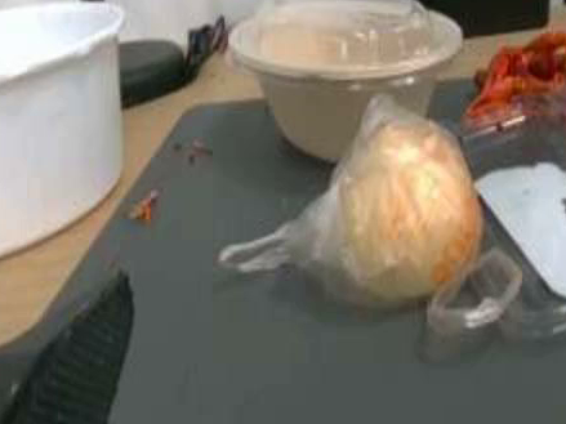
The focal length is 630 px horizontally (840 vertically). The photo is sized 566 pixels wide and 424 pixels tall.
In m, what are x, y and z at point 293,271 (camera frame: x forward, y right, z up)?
(0.340, 0.006, -0.024)

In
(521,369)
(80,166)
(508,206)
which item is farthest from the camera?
(80,166)

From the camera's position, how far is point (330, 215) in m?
0.295

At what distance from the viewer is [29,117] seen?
1.275ft

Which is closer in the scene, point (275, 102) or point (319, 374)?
point (319, 374)

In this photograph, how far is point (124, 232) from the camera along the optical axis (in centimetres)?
41.5

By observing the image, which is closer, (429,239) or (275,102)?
(429,239)

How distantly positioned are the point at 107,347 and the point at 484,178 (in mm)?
312

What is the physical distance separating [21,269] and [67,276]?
0.038 meters

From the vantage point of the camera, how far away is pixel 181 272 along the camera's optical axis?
0.362 meters

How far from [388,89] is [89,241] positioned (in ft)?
0.674

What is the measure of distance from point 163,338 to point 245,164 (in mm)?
182

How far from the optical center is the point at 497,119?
1.405 ft

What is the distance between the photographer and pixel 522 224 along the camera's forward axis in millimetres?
330

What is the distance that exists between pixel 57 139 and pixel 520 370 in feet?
0.982

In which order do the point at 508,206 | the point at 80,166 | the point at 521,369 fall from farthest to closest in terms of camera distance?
1. the point at 80,166
2. the point at 508,206
3. the point at 521,369

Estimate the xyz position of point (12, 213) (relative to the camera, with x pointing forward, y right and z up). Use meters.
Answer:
(0.404, -0.168, -0.001)

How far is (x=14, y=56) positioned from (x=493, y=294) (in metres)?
0.443

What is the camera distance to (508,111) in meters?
0.430

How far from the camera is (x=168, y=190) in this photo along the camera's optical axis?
458 mm

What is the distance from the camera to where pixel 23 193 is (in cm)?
40.5

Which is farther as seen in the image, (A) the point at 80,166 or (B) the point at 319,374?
(A) the point at 80,166

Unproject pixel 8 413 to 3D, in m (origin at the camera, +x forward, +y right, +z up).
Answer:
(0.083, -0.035, -0.019)
